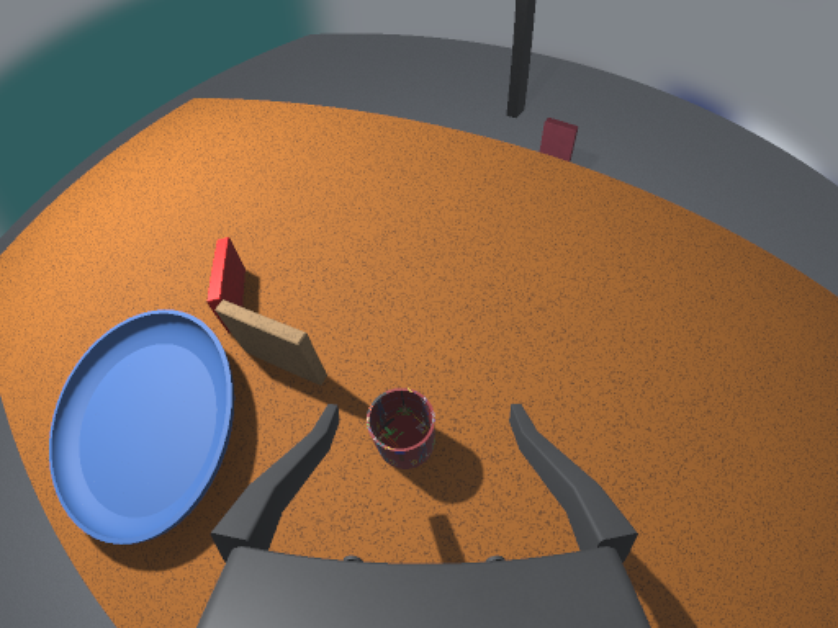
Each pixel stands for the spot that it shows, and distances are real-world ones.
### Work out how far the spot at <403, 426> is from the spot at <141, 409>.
roughly 7.9 inches

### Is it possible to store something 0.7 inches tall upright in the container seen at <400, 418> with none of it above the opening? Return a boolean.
true

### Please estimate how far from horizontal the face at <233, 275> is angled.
roughly 90°

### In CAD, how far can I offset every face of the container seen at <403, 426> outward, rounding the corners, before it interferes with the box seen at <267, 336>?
roughly 2.0 inches

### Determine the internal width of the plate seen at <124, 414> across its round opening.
roughly 7.0 inches

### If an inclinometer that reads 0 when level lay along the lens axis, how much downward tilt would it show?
roughly 53°

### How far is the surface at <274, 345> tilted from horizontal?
roughly 90°

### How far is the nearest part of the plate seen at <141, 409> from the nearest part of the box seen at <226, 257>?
roughly 0.4 inches

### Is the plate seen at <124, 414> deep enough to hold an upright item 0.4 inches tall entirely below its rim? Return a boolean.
true

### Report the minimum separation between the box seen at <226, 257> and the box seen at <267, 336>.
roughly 0.6 inches

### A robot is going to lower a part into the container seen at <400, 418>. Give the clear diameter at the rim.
roughly 1.3 inches

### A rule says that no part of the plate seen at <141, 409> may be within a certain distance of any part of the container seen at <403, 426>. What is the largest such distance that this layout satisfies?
roughly 3.5 inches

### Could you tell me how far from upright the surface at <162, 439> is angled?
roughly 90°

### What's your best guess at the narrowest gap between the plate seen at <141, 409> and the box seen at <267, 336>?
roughly 0.4 inches

